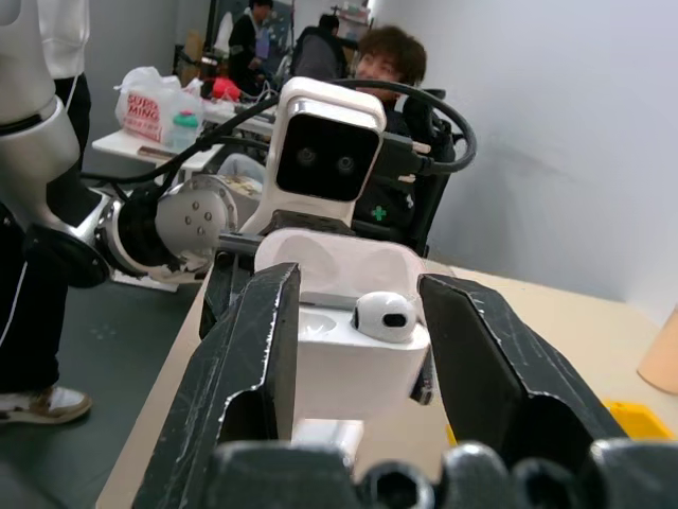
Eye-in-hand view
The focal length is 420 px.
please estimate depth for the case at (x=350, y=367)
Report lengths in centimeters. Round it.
12
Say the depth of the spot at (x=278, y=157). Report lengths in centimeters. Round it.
18
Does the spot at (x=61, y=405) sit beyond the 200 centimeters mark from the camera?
no
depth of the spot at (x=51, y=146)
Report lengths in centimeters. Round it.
26
